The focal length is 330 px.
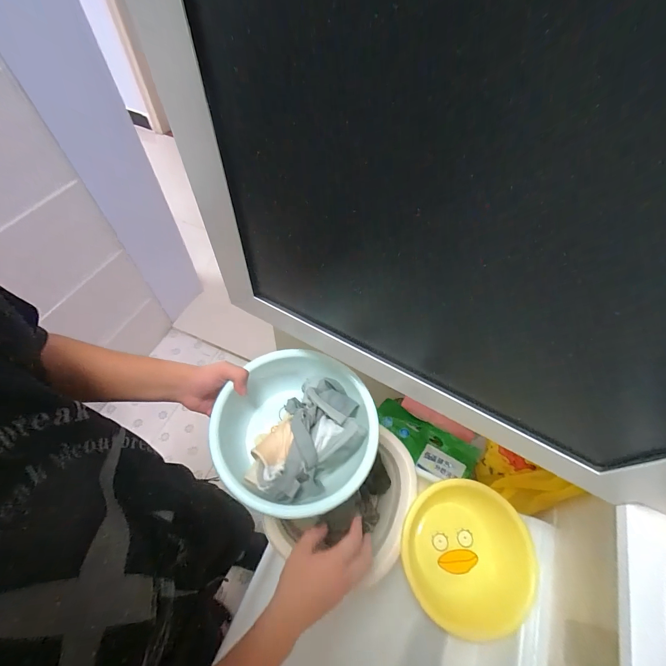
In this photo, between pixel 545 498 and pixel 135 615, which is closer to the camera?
pixel 135 615

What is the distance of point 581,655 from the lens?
470mm

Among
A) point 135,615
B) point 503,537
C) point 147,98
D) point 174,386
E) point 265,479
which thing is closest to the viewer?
point 135,615

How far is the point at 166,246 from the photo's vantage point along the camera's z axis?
151.1 cm

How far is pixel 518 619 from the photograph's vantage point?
53.2cm

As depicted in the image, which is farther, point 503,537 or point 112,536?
point 503,537

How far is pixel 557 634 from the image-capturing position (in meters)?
0.506

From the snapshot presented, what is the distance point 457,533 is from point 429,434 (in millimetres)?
231

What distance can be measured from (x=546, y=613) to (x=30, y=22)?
198.8cm

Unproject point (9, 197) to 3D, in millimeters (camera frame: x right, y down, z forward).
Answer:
(-986, -414, 991)

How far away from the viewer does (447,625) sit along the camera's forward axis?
21.13 inches

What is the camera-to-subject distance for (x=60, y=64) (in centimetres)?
109.1

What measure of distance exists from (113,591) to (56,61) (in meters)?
1.569

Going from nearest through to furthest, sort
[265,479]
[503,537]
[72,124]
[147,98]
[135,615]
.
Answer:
[135,615] → [265,479] → [503,537] → [72,124] → [147,98]

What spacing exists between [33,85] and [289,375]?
148.9 cm

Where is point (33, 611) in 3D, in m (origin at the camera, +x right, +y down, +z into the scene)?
(-0.241, 0.224, 0.262)

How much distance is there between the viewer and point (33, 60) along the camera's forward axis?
1108mm

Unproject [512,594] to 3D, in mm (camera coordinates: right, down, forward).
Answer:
(309, 451, 561)

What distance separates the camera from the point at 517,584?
0.569 m

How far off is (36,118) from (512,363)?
128.4 centimetres

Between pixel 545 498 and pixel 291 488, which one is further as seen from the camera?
pixel 545 498

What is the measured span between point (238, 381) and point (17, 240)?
110.6 centimetres

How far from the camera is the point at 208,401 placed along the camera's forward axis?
487mm
